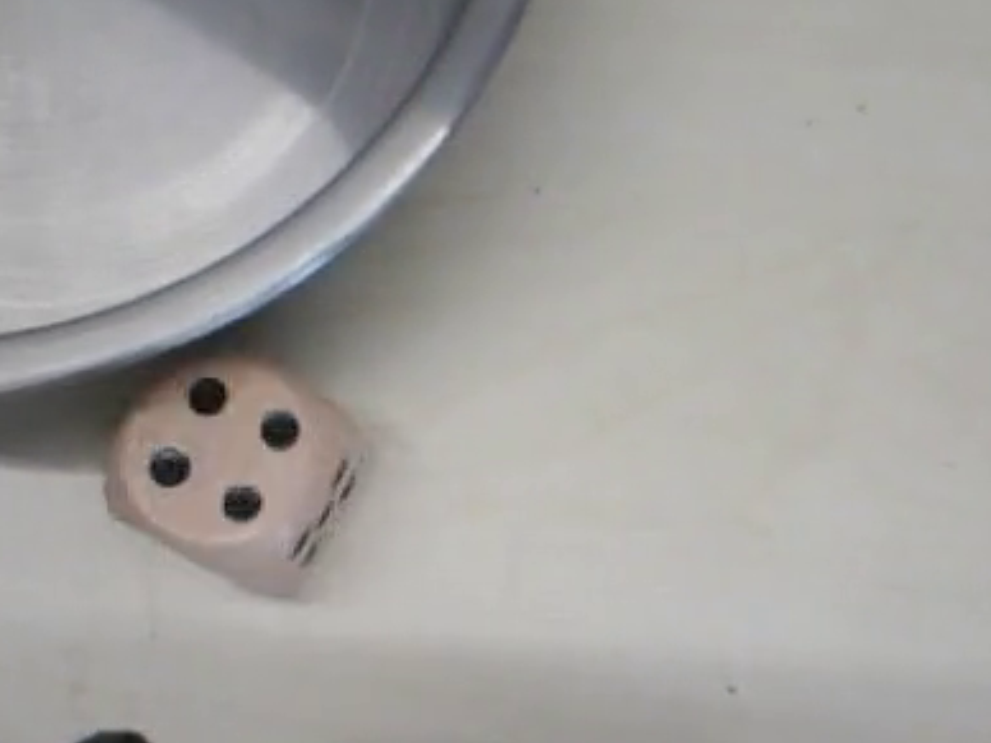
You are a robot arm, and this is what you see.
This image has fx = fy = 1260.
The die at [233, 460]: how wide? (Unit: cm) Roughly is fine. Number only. 3
